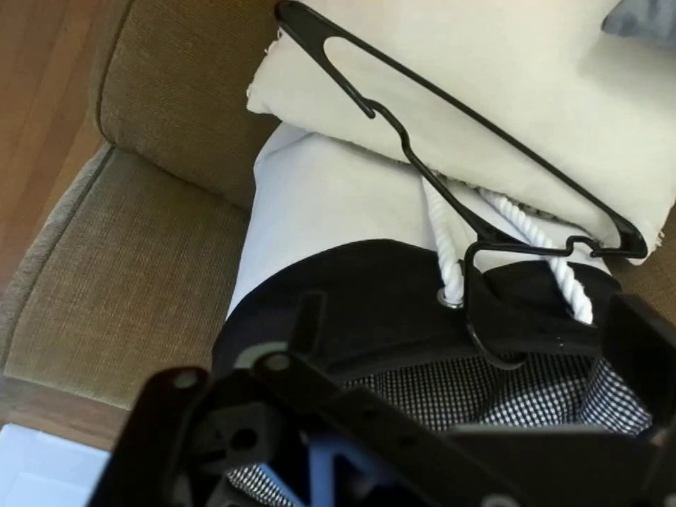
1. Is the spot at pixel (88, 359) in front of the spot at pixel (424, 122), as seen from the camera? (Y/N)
N.
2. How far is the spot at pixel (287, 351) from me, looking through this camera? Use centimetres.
12.1
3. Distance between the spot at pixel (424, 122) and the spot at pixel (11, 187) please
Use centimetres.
137.7
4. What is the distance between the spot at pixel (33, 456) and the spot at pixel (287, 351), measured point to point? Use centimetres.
289.6
